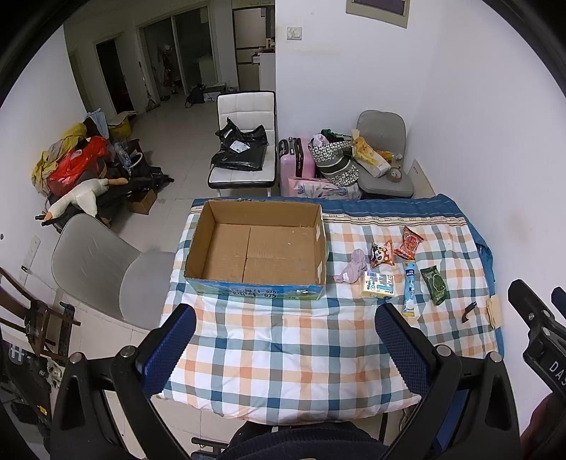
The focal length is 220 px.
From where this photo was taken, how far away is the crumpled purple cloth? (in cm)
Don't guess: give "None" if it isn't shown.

56.3

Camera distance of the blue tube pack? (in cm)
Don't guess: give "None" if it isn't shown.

54.1

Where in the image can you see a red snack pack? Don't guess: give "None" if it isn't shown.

408,242

